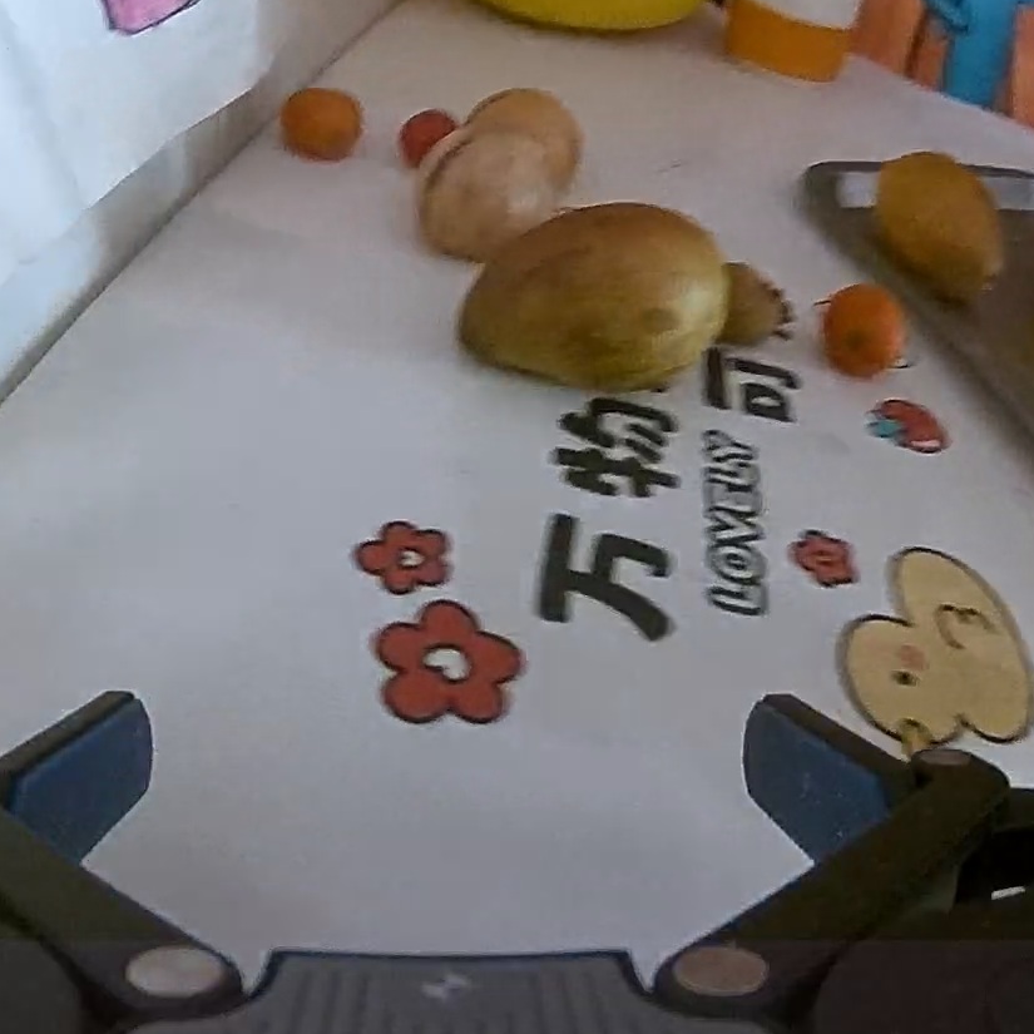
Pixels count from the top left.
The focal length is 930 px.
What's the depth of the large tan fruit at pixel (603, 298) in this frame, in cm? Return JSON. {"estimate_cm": 23.6}
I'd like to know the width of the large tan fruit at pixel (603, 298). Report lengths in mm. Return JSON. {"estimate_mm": 67}
